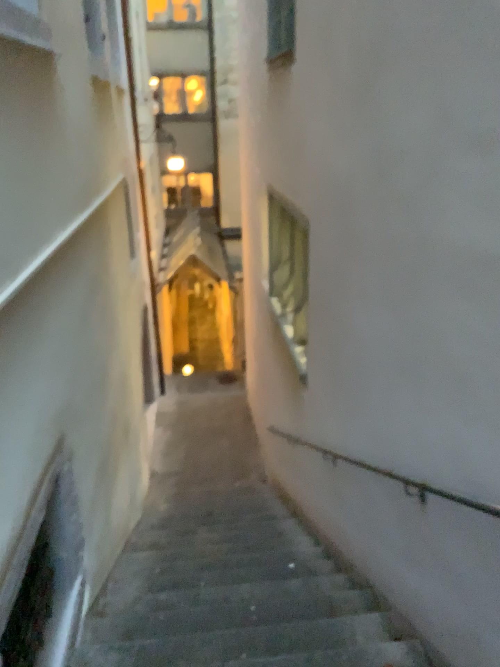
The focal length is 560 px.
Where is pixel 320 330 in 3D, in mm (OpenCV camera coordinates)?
(503, 33, 3979)

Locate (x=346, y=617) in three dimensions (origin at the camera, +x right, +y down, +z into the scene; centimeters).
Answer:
(52, 156, 302)

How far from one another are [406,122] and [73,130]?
2071 mm

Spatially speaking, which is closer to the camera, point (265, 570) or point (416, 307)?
point (416, 307)

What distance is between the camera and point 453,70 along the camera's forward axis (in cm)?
188

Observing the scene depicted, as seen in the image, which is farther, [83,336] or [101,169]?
[101,169]

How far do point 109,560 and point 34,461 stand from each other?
2.19 meters

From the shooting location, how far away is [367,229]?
9.61 feet

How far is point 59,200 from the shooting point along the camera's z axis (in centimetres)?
303

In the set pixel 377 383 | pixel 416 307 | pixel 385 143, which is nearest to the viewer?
pixel 416 307

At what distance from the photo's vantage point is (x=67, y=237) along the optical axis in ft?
10.0

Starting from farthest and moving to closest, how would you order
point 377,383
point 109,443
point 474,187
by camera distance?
point 109,443 → point 377,383 → point 474,187

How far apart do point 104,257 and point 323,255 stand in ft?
5.44

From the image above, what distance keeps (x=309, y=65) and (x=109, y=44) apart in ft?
6.91

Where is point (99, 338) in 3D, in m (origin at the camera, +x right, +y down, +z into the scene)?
(-1.03, 0.09, 3.90)

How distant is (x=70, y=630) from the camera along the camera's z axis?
285 cm

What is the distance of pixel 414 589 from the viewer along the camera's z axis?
8.30 ft

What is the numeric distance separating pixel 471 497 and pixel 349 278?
162 centimetres

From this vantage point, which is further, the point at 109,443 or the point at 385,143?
the point at 109,443

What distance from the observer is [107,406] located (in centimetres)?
407

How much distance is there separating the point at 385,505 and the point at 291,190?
281 cm

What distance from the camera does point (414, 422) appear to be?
246cm

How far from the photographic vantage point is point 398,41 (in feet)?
7.65
